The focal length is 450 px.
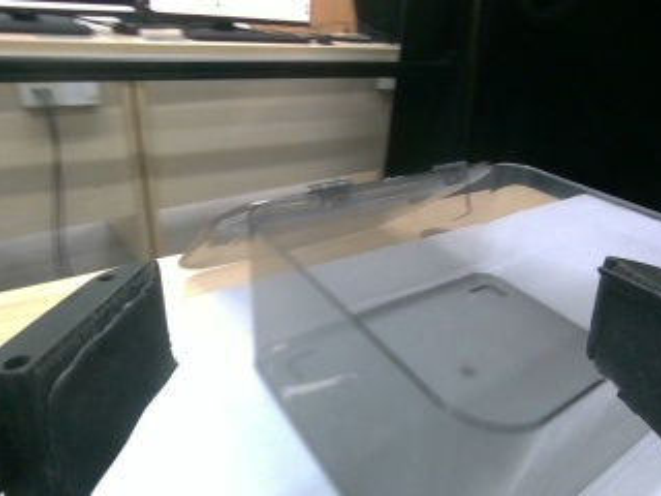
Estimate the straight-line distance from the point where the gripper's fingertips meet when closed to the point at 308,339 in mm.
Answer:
90

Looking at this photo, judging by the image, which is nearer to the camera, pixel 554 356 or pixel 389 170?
pixel 554 356

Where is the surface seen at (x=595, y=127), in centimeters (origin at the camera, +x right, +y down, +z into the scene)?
(72.6, -33.0, 121.4)

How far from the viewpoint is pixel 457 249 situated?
0.369m

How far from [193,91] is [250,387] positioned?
1.271m

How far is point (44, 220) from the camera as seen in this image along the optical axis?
4.057ft

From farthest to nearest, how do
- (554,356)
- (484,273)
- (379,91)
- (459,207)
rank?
(379,91)
(484,273)
(459,207)
(554,356)

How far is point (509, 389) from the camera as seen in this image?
0.269 metres

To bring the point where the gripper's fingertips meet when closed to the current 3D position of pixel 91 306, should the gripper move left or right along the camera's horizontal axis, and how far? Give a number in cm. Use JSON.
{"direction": "left", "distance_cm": 4.8}

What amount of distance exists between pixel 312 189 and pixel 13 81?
80.0cm

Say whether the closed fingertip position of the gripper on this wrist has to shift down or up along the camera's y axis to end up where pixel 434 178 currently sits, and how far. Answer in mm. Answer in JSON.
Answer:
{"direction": "up", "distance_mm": 56}

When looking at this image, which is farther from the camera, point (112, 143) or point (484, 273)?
point (112, 143)

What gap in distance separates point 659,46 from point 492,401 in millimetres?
1196

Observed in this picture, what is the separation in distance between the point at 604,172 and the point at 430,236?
1.138m

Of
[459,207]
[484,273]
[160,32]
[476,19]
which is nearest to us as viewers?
[459,207]

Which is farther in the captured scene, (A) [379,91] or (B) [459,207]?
(A) [379,91]

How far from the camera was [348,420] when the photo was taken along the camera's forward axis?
0.599 feet

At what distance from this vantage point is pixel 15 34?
113.2 centimetres

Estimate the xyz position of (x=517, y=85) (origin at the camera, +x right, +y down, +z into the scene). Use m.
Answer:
(0.576, -0.500, 1.373)

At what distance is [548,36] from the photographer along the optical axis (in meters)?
1.252

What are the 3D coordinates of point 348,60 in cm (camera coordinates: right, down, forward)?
(4.6, -48.5, 116.1)

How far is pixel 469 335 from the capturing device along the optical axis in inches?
12.23

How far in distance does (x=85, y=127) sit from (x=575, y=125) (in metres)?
1.352

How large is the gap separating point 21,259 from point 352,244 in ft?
5.442

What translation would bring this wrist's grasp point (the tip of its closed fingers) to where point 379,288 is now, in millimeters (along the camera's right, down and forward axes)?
(27, 23, 230)

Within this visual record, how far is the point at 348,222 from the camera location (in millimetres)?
289

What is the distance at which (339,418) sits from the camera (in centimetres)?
18.8
